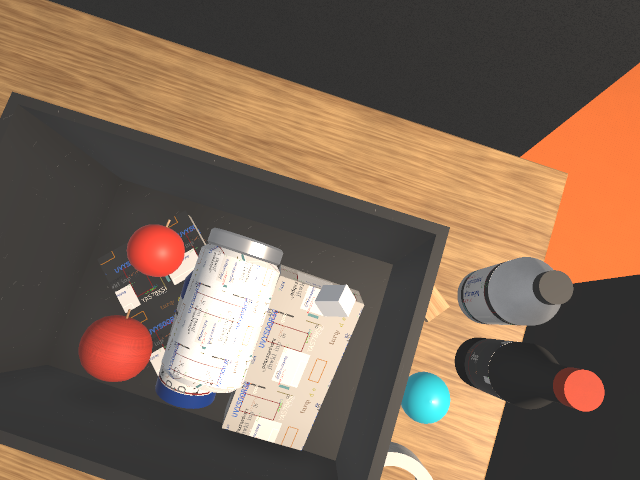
Input: What depth would a depth sensor at the camera report for the bottle near column 526, row 375? Answer in m.
Output: Approximately 0.414 metres.
Input: In this picture, how far from the camera is the box near column 290, row 363? Answer in m.
Output: I'd estimate 0.501 metres.
Input: Check: the block near column 335, row 300 nearer than 0.7 metres to camera? Reply YES or NO.
Output: YES
